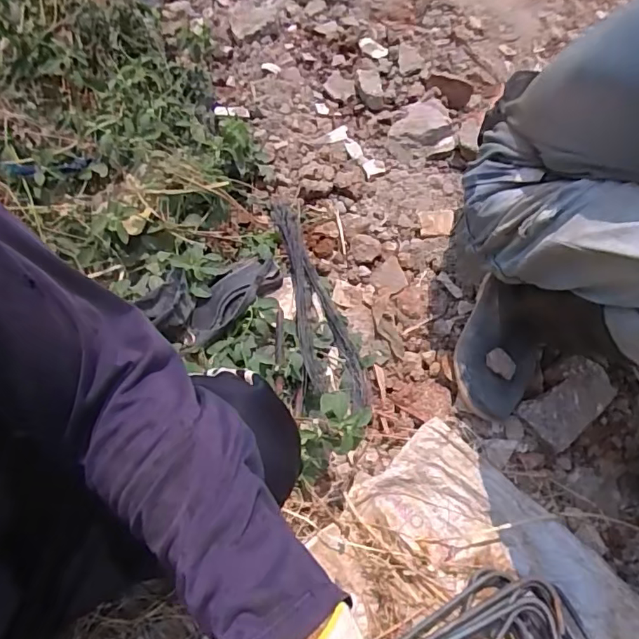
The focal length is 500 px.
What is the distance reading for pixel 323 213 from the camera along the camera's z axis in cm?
94.2

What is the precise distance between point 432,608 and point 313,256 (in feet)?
1.844

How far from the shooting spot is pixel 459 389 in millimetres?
739

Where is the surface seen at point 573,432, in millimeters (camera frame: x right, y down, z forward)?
(368, 164, 722)

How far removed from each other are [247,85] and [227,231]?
1.344 feet

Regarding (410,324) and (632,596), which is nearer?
(632,596)

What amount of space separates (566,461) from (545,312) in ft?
0.790

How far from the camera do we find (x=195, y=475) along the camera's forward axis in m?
0.296

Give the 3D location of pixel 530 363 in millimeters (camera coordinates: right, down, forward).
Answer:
(314, 66, 742)

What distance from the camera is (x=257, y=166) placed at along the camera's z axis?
99.2cm

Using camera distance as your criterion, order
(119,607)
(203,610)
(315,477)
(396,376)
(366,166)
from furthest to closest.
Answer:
(366,166) → (396,376) → (315,477) → (119,607) → (203,610)

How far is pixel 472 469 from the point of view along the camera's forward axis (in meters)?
0.680

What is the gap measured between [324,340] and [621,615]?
0.524 m

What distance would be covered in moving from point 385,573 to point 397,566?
0.018m

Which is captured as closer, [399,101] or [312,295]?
[312,295]

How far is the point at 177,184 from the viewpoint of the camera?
0.868 meters

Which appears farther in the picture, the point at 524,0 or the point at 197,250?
the point at 524,0

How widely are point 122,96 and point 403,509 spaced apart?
92.4cm

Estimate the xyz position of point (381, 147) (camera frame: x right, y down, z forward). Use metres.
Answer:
(0.127, -0.353, 1.025)

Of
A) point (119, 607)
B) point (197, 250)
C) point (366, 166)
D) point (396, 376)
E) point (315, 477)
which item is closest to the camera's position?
point (119, 607)

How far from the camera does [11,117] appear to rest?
87.0 cm

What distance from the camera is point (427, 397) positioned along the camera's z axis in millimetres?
754

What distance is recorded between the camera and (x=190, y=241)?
0.875 metres
